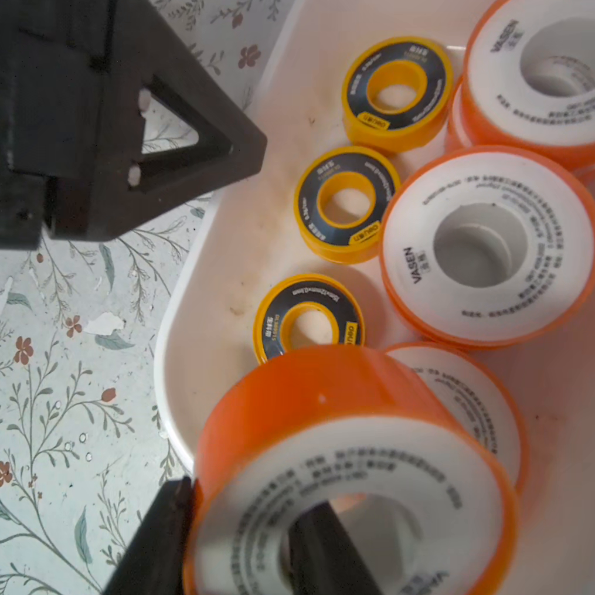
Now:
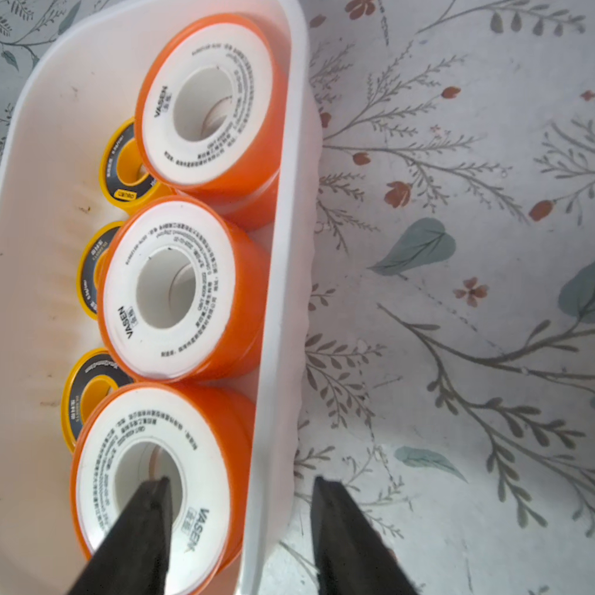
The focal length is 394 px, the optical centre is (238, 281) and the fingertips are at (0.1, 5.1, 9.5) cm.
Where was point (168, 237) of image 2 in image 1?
[494, 191]
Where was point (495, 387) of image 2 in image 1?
out of view
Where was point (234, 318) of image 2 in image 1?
[573, 304]
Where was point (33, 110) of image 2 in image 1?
out of view
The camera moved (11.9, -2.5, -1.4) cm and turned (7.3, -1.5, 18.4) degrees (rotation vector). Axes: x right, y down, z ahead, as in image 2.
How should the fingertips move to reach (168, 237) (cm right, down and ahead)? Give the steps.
In image 1: (494, 191)
Lens distortion: small
With the camera's turn undone = (494, 191) rotated by (-7.3, 1.5, -18.4) degrees = (467, 165)
Parallax in x = 467 − 168 = 299 px
Pixels from centre = 467 − 238 = 229 px
Depth = (focal length × move right − pixels from centre × move ahead) / parallax = (394 × 11.9 − 229 × (-1.4)) / 299 = (4688.6 − (-320.6)) / 299 = 5009.2 / 299 = 16.8 cm
Right of the camera = (x − centre x) × depth / focal length = (168 − 238) × 16.8 / 394 = -3.0 cm
Down from the camera = (y − centre y) × depth / focal length = (237 − 281) × 16.8 / 394 = -1.9 cm
From the fingertips = (right, down, depth) − fingertips = (-3.0, -1.9, 16.8) − (0.1, 5.1, 9.5) = (-3.1, -7.0, 7.3) cm
Between the fingers? no
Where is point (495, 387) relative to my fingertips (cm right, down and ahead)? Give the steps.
In image 1: out of view, so can't triangulate
Estimated depth ≈ 14.7 cm
Right of the camera ≈ 9.6 cm
Down from the camera ≈ 3.7 cm
From the fingertips = (right, down, depth) − fingertips = (9.6, 3.7, 14.7) − (0.1, 5.1, 9.5) = (9.5, -1.4, 5.2) cm
Between the fingers? no
